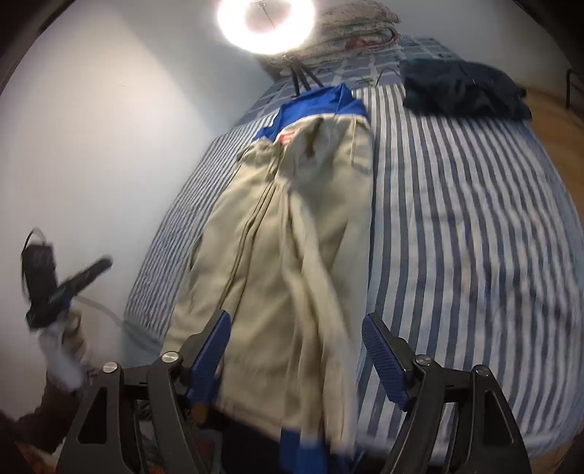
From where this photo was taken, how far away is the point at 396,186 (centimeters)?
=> The camera is 30.5 centimeters from the point at 396,186.
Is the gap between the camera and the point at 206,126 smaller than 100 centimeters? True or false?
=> true
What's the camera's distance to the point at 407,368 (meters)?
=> The point at 407,368 sits about 0.065 meters away.
